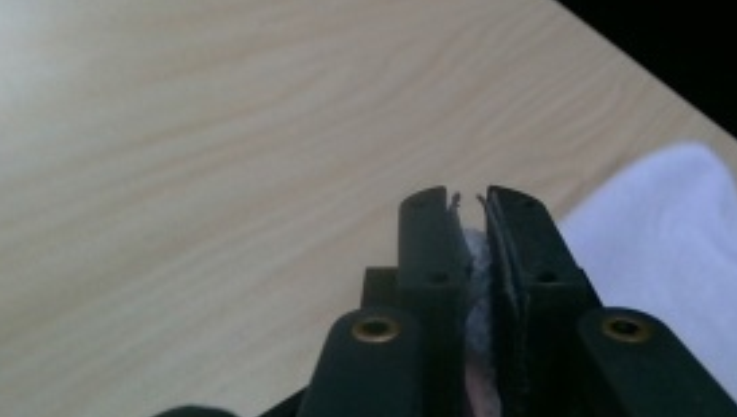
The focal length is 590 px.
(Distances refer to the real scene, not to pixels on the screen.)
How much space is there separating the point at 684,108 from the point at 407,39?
0.808 feet

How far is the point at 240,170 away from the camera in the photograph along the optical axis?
26.1 centimetres

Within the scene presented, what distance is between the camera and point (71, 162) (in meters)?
0.236

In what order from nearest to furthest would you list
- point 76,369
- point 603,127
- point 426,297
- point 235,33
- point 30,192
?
point 426,297, point 76,369, point 30,192, point 235,33, point 603,127

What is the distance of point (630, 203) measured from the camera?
324 mm

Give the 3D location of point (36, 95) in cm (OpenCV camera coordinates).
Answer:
(-13.7, -4.7, 25.2)

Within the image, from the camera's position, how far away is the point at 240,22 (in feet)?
1.082

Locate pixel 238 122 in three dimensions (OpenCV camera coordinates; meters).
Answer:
(-0.061, -0.040, 0.279)

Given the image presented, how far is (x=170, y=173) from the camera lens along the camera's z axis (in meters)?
0.247

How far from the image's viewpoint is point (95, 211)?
0.740 ft

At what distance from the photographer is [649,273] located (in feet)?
0.958

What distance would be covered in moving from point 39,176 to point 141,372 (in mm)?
89

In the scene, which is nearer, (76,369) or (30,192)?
(76,369)

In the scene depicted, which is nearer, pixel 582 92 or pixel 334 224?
pixel 334 224

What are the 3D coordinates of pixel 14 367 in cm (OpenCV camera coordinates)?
(-10.6, 4.8, 18.3)

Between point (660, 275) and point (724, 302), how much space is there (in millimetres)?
39

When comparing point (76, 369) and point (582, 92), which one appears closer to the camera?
point (76, 369)

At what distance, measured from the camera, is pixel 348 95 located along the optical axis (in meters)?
0.319

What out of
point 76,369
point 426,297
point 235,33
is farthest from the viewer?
point 235,33

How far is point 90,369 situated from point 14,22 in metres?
0.175

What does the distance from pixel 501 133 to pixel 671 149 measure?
0.443ft

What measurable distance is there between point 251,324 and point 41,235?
7.9cm

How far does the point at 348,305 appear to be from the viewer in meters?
0.234
